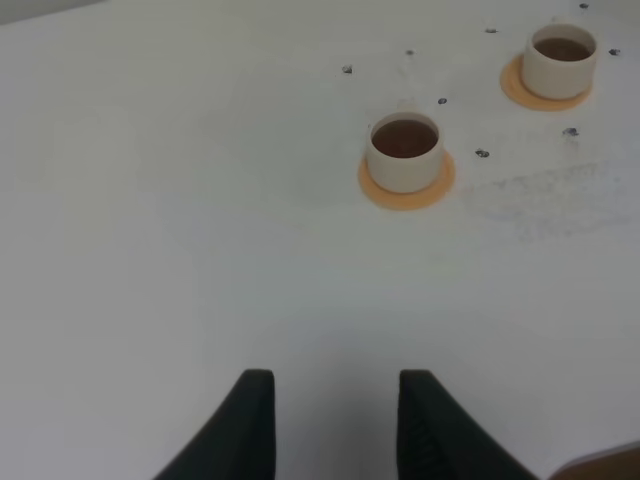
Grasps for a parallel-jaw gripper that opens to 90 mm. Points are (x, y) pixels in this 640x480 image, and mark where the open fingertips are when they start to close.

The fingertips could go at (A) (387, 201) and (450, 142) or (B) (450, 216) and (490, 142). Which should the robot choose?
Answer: A

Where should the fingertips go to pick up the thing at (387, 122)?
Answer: [[352, 164], [457, 162]]

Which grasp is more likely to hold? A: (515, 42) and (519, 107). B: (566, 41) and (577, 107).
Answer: B

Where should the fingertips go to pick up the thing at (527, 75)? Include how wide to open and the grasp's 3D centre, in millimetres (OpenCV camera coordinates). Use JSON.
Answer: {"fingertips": [[502, 64], [613, 87]], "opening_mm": 85, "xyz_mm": [180, -131, 477]}

